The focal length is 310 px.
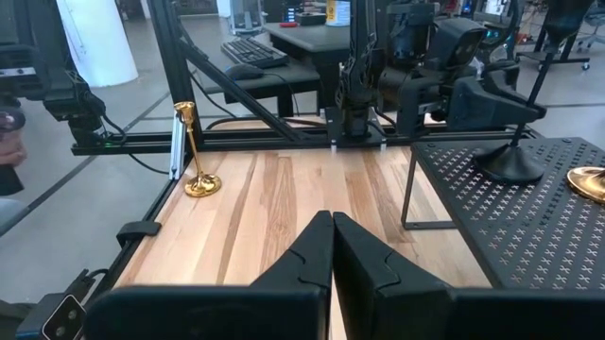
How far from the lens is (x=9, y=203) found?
0.667m

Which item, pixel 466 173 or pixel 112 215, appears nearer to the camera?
pixel 466 173

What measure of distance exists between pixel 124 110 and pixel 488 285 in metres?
3.755

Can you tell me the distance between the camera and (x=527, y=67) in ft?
12.590

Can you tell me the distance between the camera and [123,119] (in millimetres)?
3106

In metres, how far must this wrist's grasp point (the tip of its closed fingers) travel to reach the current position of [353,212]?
0.397

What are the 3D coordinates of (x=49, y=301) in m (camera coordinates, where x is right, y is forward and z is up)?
(-0.262, 0.313, -0.133)

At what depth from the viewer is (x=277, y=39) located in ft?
3.896

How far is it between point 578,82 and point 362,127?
4179 millimetres

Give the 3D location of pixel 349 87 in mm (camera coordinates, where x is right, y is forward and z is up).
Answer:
(90, 602, 167)

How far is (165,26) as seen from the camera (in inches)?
21.84

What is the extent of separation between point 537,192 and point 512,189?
0.021m

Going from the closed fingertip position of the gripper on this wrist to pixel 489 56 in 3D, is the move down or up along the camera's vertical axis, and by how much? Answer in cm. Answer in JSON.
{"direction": "up", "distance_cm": 13.5}

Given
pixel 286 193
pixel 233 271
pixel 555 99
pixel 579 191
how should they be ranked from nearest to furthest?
pixel 579 191
pixel 233 271
pixel 286 193
pixel 555 99

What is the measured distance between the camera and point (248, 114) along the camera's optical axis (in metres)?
0.823

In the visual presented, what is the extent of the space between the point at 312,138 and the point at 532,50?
469.3 centimetres

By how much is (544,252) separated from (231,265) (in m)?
0.342

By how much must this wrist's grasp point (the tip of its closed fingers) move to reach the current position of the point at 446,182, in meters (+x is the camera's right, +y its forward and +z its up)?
(0.140, 0.212, 0.008)

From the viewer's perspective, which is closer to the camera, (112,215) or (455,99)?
(455,99)

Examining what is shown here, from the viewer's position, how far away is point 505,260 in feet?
0.762

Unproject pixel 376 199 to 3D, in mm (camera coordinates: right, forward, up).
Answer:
(125, 523, -46)

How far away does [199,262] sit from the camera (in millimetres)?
420

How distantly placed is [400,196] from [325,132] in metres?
0.256

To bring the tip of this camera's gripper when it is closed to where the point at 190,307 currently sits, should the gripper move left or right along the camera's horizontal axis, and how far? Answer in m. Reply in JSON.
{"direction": "left", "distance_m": 0.023}

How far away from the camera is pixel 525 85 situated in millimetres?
3362

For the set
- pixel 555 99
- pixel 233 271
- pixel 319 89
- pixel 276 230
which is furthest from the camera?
pixel 555 99
